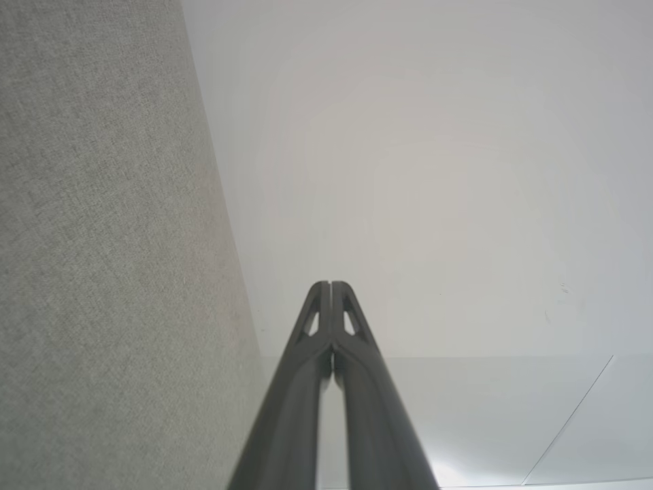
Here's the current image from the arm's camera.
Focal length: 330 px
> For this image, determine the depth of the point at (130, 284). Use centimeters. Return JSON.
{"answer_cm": 19.6}
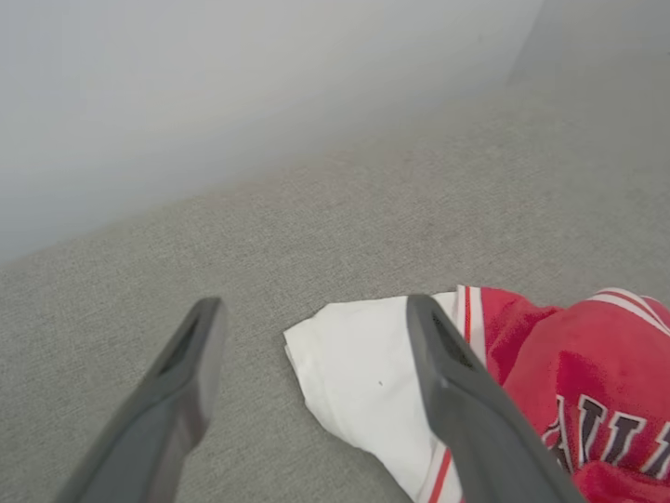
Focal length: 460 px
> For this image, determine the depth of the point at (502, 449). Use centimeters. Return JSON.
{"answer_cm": 6.7}
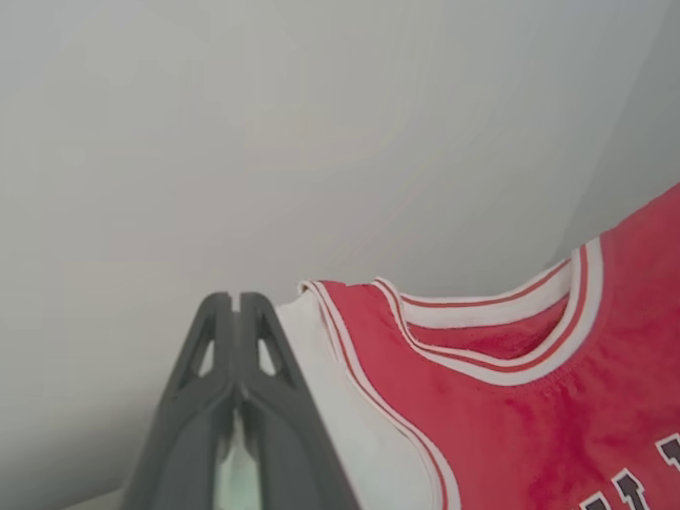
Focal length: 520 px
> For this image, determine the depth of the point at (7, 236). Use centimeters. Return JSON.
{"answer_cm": 40.8}
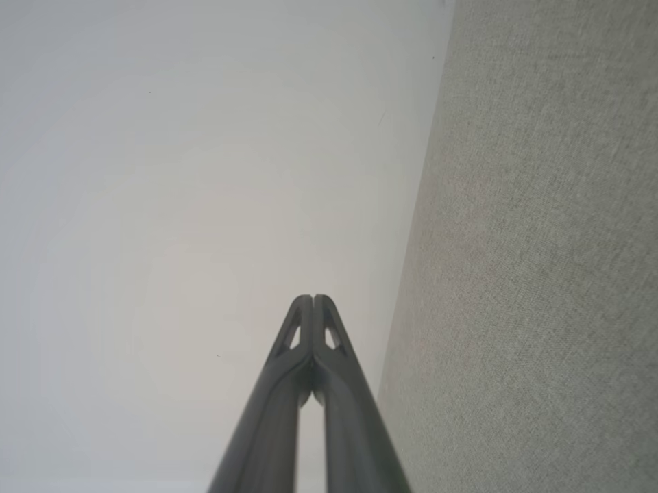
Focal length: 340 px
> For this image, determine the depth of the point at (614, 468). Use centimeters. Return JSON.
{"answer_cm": 13.8}
